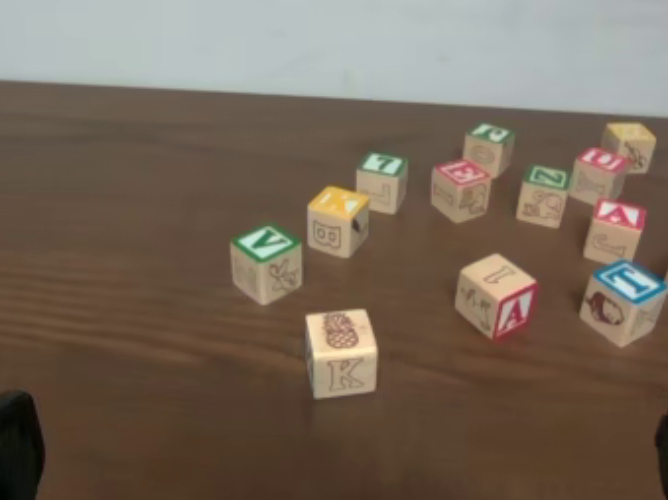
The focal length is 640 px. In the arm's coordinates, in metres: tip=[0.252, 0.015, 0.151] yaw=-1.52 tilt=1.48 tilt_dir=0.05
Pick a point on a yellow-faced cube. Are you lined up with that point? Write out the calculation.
Yellow-faced cube: at (337, 205)
Where the gripper would land if lowered vertically: below the picture
Gap right in the picture ≈ 0.001 m
Gap up in the picture ≈ 0.275 m
Picture right, in the arm's axes = (cos(yaw), sin(yaw)) = (cos(-1.52), sin(-1.52)) = (0.051, -0.999)
Picture up, in the arm's axes = (-sin(yaw), cos(yaw)) = (0.999, 0.051)
Move = gap right · picture right + gap up · picture up = 0.001 · (0.051, -0.999) + 0.275 · (0.999, 0.051) = (0.275, 0.013) m
Target = tip + move = (0.252, 0.015) + (0.275, 0.013) = (0.527, 0.028) m
Length of the move = √(0.275² + 0.013²) = 0.275 m
Lined up (within 0.02 m)? 0.275 ≥ 0.02, so no
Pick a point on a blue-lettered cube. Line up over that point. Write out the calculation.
Blue-lettered cube: at (623, 302)
Where the gripper would land if lowered vertically: below the picture
Gap right in the picture ≈ 0.150 m
Gap up in the picture ≈ 0.193 m
Picture right, in the arm's axes = (cos(yaw), sin(yaw)) = (cos(-1.52), sin(-1.52)) = (0.051, -0.999)
Picture up, in the arm's axes = (-sin(yaw), cos(yaw)) = (0.999, 0.051)
Move = gap right · picture right + gap up · picture up = 0.150 · (0.051, -0.999) + 0.193 · (0.999, 0.051) = (0.200, -0.140) m
Target = tip + move = (0.252, 0.015) + (0.200, -0.140) = (0.452, -0.125) m
Length of the move = √(0.200² + (-0.140)²) = 0.244 m
Lined up before moving (within 0.02 m)? 0.244 ≥ 0.02, so no
